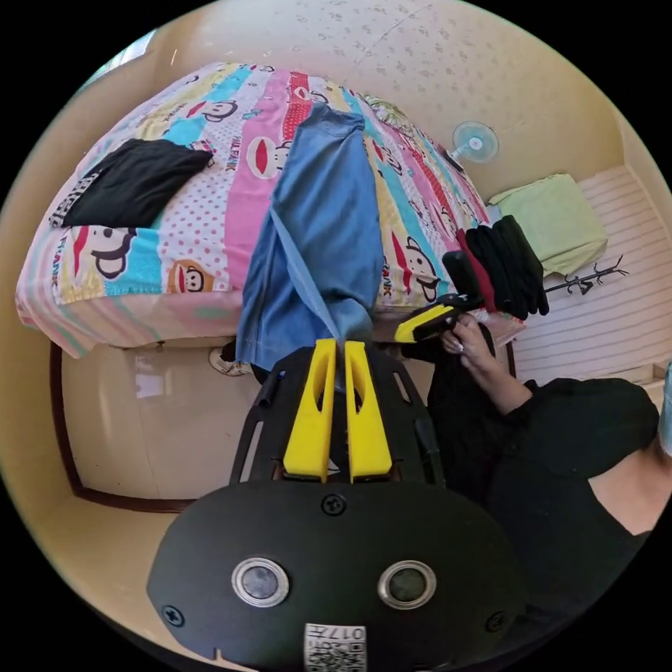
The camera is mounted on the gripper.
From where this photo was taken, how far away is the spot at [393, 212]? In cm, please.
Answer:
~51.8 centimetres.
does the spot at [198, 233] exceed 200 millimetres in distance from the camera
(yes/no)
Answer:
Yes.
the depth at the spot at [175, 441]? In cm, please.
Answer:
~63.5 centimetres.
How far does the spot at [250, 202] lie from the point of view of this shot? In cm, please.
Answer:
~32.3 centimetres.
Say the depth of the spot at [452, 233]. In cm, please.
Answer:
~69.5 centimetres.
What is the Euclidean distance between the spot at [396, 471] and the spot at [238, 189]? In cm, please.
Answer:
~47.6 centimetres.
